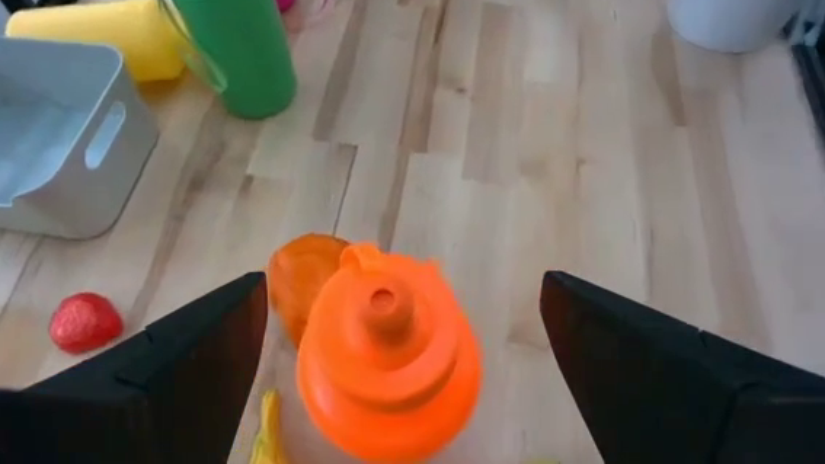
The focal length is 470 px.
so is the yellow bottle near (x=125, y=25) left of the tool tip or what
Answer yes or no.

Yes

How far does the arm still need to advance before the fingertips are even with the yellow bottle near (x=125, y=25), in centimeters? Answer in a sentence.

Measured along the approach axis, the fingertips are short of the yellow bottle near (x=125, y=25) by 33.1 cm.

